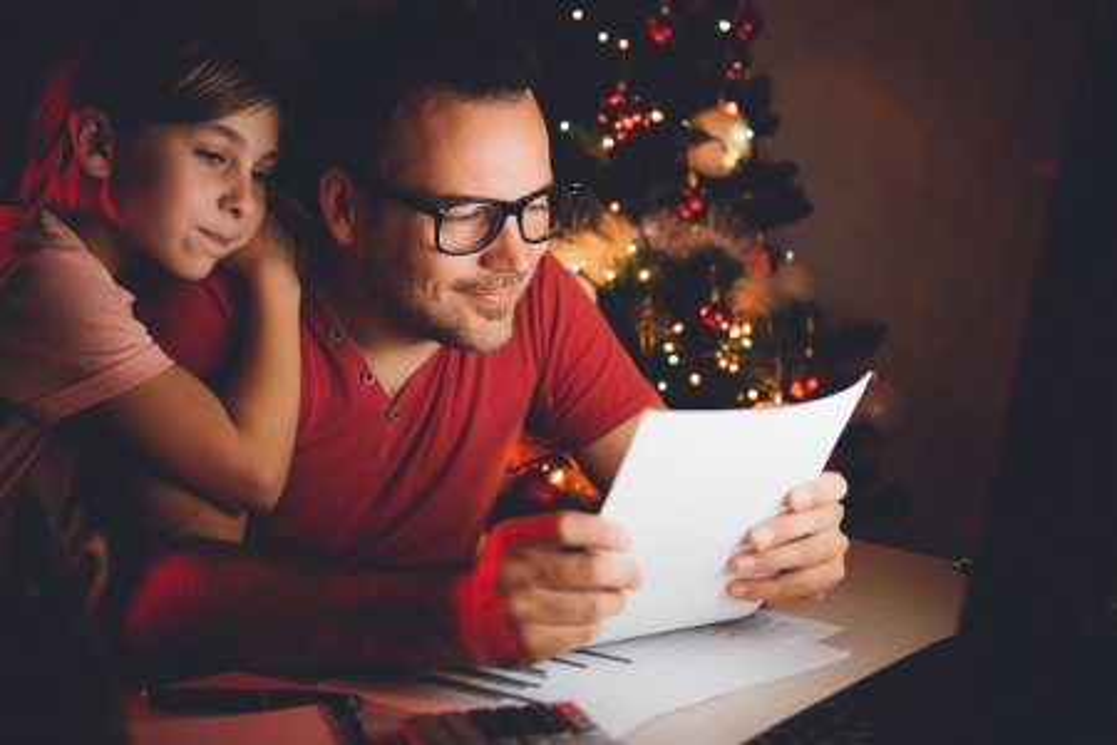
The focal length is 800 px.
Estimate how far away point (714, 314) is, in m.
2.087
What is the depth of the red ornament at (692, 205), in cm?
210.5
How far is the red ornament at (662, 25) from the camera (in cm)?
208.8
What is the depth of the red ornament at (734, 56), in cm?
224.7
